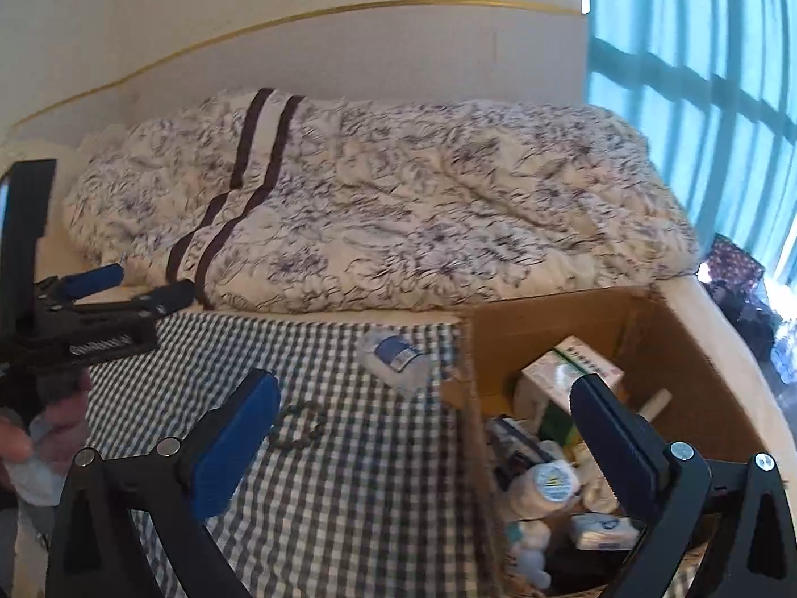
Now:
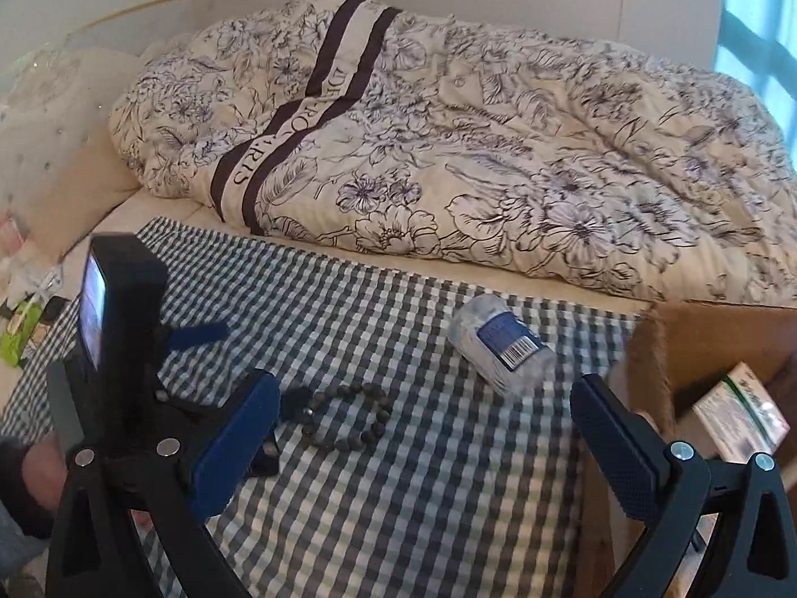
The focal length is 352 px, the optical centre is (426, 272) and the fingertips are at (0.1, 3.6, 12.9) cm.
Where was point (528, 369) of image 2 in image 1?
[417, 373]
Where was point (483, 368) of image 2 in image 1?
[386, 378]
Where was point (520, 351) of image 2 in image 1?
[403, 359]
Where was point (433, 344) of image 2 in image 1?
[350, 368]
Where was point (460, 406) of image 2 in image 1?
[374, 406]
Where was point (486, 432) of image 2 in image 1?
[394, 420]
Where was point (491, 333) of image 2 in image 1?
[383, 352]
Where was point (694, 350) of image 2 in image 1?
[514, 334]
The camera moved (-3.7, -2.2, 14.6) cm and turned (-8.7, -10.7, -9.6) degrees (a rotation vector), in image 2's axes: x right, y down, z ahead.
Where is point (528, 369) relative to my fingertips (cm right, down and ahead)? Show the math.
In image 1: (417, 373)
Lens distortion: too large to triangulate
Depth by eye ~ 26.7 cm
Right of the camera ~ 8.2 cm
Down from the camera ~ 7.8 cm
Offset = (right, down, depth) - fingertips = (8.2, 7.8, 26.7) - (0.1, 3.6, 12.9) = (8.1, 4.2, 13.8) cm
Between the fingers? no
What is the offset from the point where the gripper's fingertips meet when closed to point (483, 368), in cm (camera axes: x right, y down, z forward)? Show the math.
In image 1: (386, 378)
Lens distortion: small
With the camera's turn undone = (386, 378) rotated by (8.7, 10.7, 9.6) degrees = (440, 319)
Disparity in y = 319 - 368 = -49 px
Pixels from centre = 319 - 272 = 47 px
Depth = (focal length * move down - pixels from centre * move ahead) / disparity = (352 * (-2.2) - 47 * 14.6) / (-49) = (-774.4 - 686.2) / (-49) = -1460.6 / (-49) = 29.8 cm
Right of the camera ~ 5.1 cm
Down from the camera ~ 8.4 cm
Offset = (right, down, depth) - fingertips = (5.1, 8.4, 29.8) - (0.1, 3.6, 12.9) = (5.0, 4.8, 16.9) cm
Between the fingers? no
